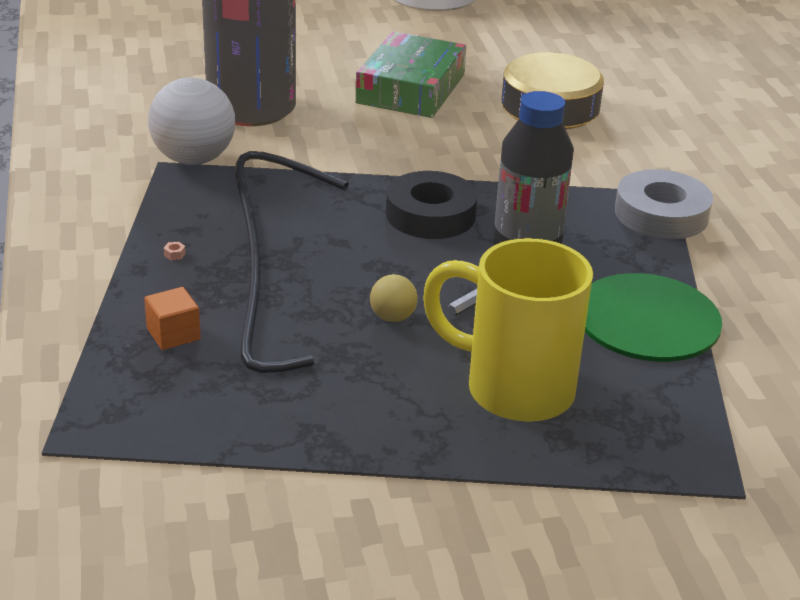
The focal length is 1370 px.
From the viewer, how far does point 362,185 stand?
3.451 ft

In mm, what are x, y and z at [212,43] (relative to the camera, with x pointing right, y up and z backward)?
(-150, 205, -1093)

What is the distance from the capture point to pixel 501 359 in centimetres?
80.6

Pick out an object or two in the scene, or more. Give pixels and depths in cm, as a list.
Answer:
- mug (519,328): 78.9 cm
- ball (393,298): 88.4 cm

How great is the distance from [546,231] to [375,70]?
274 millimetres

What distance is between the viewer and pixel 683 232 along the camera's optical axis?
1.004 meters

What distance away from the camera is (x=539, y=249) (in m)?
0.831

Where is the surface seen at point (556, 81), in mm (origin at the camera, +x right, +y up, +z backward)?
(131, 182, -1142)

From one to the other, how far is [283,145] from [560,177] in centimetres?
26.6

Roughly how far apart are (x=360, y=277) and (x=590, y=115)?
0.308 meters

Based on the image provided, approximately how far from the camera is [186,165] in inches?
41.99

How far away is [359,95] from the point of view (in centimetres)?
116.5

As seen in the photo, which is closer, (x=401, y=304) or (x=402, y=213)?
(x=401, y=304)

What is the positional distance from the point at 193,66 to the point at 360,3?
214 mm

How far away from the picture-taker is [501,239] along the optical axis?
38.40 inches

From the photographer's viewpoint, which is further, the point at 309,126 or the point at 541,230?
the point at 309,126

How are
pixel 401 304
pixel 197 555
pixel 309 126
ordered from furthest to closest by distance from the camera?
pixel 309 126
pixel 401 304
pixel 197 555

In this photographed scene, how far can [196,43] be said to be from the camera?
4.130 feet
